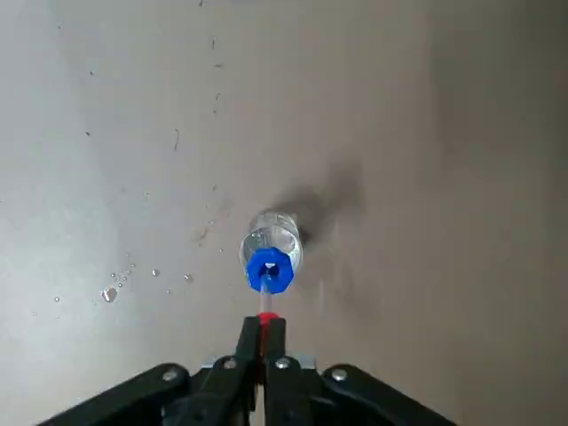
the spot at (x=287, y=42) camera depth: 320 mm
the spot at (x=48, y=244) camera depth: 350 mm
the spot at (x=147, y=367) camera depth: 384 mm
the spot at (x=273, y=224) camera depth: 307 mm
